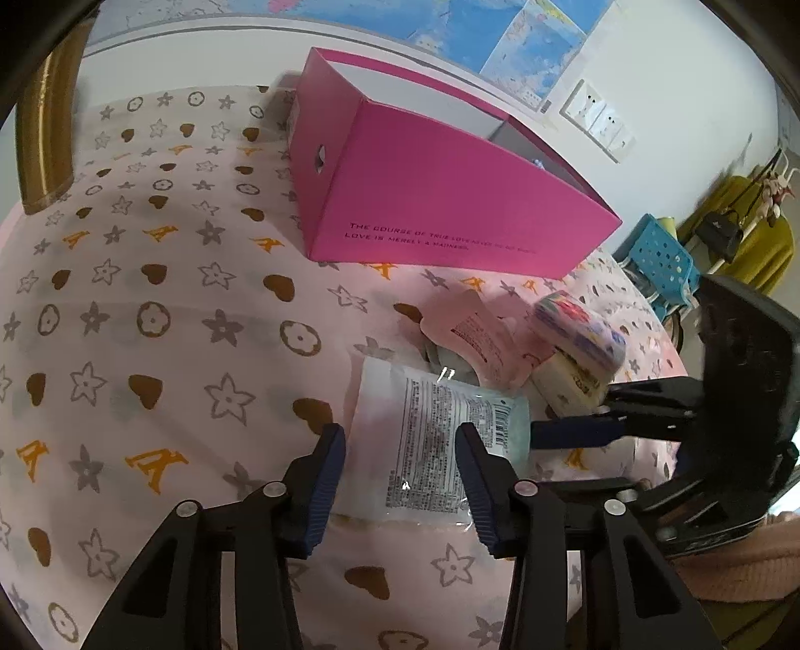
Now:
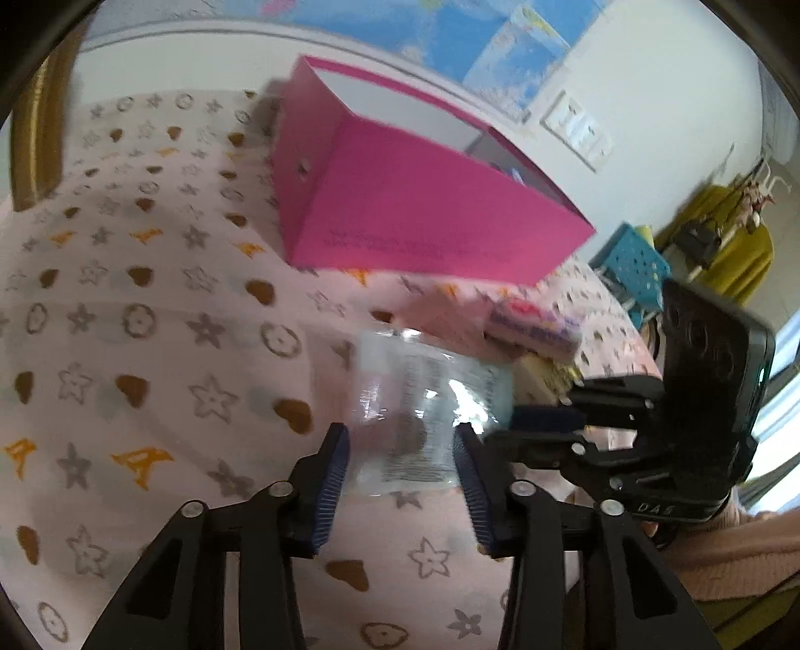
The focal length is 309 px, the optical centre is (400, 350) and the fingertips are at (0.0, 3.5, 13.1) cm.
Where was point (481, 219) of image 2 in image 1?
[507, 210]
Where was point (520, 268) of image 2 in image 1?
[546, 260]
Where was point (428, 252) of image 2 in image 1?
[452, 244]
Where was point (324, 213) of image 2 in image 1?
[343, 206]
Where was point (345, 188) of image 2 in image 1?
[366, 179]
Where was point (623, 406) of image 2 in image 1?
[662, 415]
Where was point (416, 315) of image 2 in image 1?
[441, 310]
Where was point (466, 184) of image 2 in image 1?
[489, 173]
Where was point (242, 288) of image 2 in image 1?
[260, 284]
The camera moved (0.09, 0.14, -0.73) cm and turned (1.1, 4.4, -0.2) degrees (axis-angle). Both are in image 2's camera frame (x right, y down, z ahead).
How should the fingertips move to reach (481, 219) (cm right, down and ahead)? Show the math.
Same point in image 1: (507, 210)
Lens distortion: too large to triangulate
Depth ≈ 20.3 cm
Right of the camera ≈ 5.8 cm
Down from the camera ≈ -9.5 cm
From the fingertips = (right, down, depth) − fingertips = (5.8, -9.5, 20.3) − (0.0, 3.5, 13.1) = (5.8, -13.0, 7.2) cm
Between the fingers? no
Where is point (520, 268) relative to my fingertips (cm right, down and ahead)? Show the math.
Same point in image 1: (546, 260)
Lens distortion: too large to triangulate
Depth ≈ 29.0 cm
Right of the camera ≈ 12.2 cm
Down from the camera ≈ -8.4 cm
From the fingertips = (right, down, depth) − fingertips = (12.2, -8.4, 29.0) − (0.0, 3.5, 13.1) = (12.2, -11.9, 15.9) cm
Between the fingers? no
